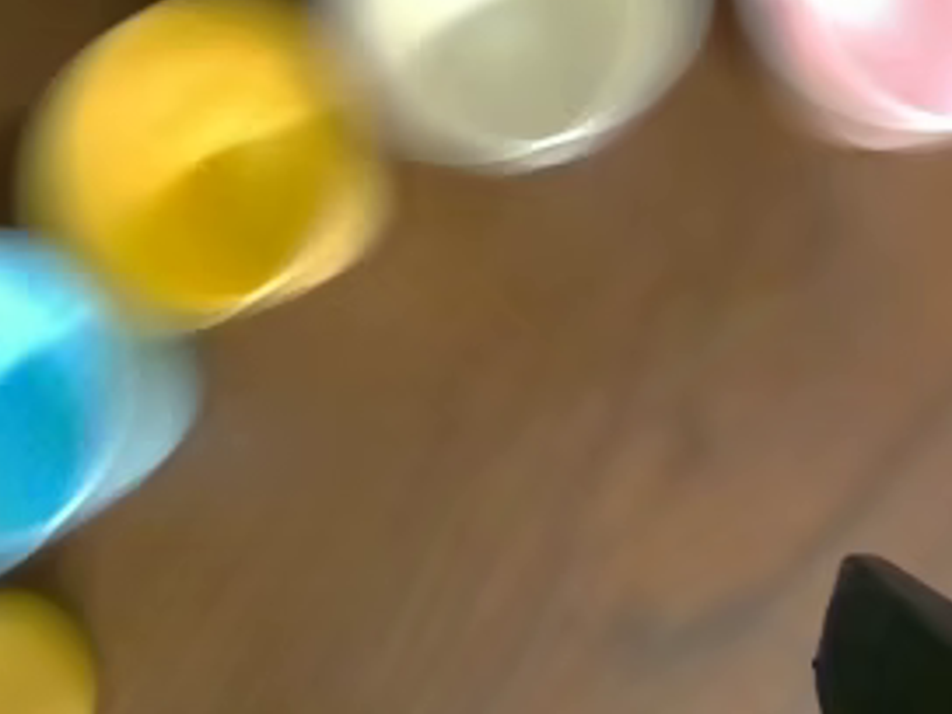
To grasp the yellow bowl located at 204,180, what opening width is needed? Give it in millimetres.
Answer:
82 millimetres.
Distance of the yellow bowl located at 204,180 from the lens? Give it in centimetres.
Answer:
29.7 centimetres.
